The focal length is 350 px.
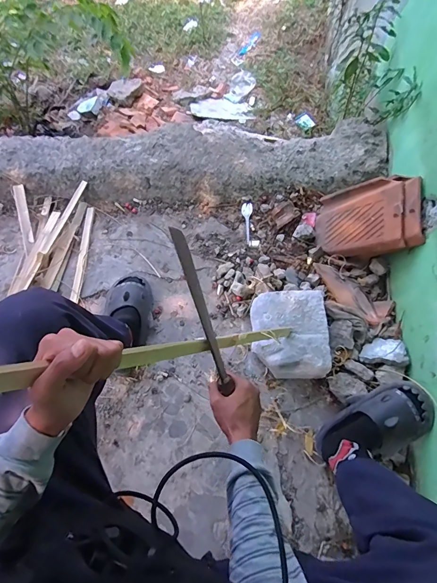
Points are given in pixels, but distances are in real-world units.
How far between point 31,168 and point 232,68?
1.70 m

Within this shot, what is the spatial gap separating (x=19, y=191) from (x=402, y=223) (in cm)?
117.9

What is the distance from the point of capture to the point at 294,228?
1.15 metres

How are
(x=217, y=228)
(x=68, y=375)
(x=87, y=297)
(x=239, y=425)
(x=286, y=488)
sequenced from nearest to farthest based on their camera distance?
1. (x=68, y=375)
2. (x=239, y=425)
3. (x=286, y=488)
4. (x=87, y=297)
5. (x=217, y=228)

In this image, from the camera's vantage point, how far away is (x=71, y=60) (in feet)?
7.45

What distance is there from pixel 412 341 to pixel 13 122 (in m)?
2.13

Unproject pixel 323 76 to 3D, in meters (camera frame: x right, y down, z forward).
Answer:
(0.664, -1.366, 2.208)

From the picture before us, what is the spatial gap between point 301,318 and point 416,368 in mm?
302

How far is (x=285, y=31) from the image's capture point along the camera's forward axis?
7.740ft

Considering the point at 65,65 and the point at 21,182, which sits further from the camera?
the point at 65,65

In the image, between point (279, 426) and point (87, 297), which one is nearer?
point (279, 426)

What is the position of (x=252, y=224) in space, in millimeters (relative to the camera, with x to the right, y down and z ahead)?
(117, -230, 1186)

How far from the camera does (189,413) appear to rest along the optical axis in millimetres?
923

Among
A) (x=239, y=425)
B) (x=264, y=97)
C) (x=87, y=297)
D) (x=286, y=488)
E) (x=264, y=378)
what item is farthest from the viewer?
(x=264, y=97)

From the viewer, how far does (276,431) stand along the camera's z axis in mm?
902

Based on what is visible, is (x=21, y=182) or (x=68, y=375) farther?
(x=21, y=182)

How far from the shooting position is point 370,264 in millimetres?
1068

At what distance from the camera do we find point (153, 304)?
42.06 inches

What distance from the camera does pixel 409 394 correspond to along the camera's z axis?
2.631ft

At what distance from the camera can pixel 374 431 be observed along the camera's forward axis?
2.538 ft

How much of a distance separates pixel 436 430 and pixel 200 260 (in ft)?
2.53

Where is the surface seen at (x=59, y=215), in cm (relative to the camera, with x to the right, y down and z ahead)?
(-52.0, -24.9, 113.4)

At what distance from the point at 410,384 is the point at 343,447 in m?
0.23
